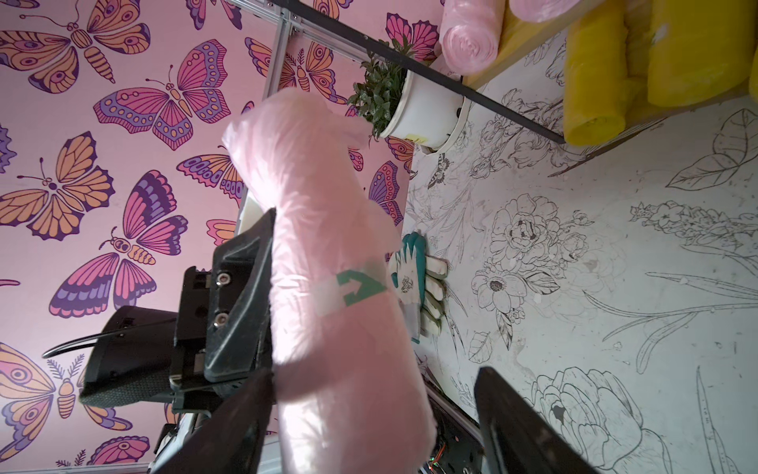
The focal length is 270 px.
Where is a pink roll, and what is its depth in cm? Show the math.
Position in the image: (472, 18)
Edge pixels: (441, 37), (500, 37)
Size in pixels = 500 − 441 = 59 px
Real size ≈ 4.5 cm
Distance from the camera = focal length × real size / size in pixels = 270 × 4.5 / 59 = 20.6 cm
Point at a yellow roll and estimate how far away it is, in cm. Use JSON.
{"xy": [596, 94], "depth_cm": 25.7}
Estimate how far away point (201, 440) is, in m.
0.07
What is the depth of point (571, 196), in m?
0.32
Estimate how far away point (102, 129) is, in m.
0.56
